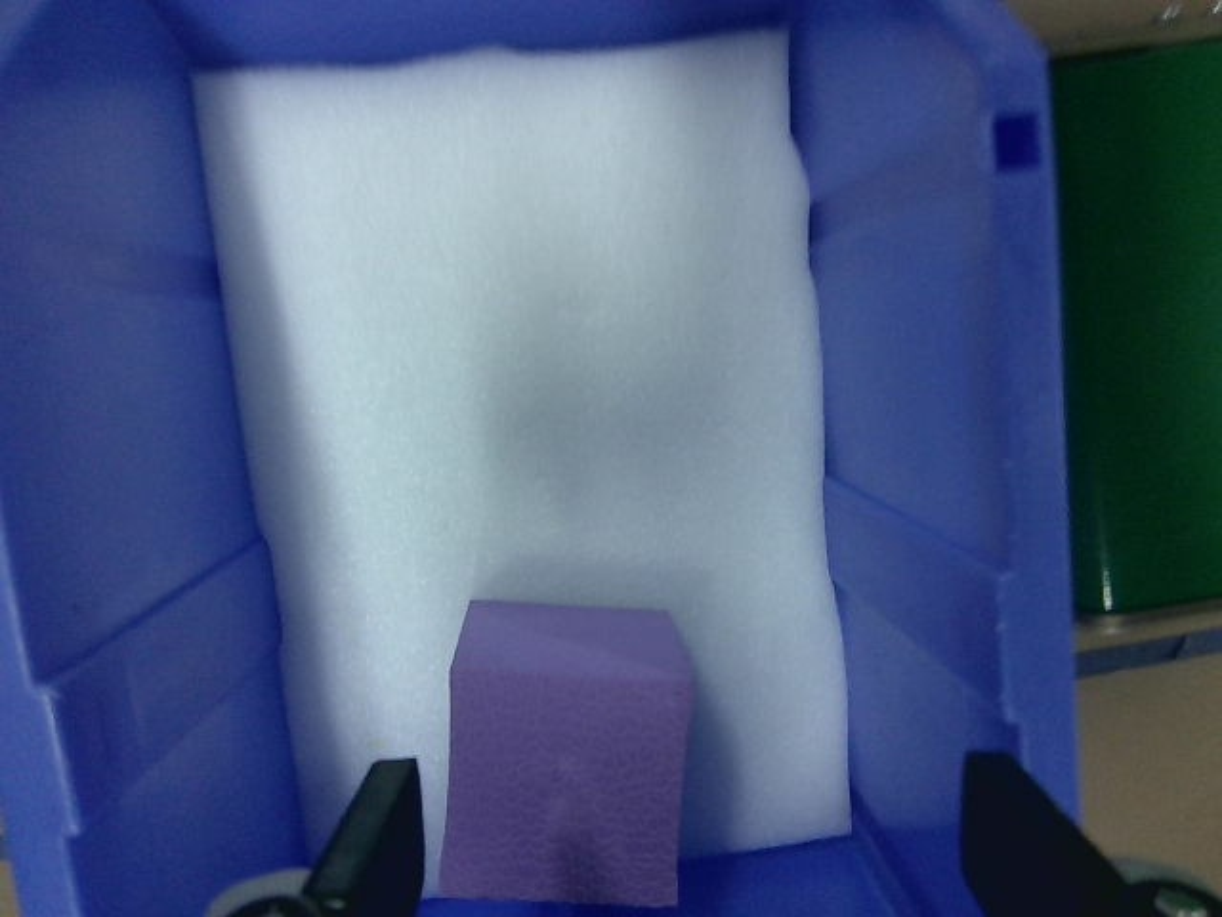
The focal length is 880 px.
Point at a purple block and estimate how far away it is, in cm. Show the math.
Pixel: (564, 778)
Edges: (451, 748), (683, 761)
Size in pixels = √((683 - 451)² + (761 - 748)²) = 232 px
Physical size ≈ 5.7 cm
Depth = focal length × physical size / size in pixels = 880 × 5.7 / 232 = 21.6 cm
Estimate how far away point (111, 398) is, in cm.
19.7
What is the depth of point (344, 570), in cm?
26.3
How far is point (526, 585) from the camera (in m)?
0.27
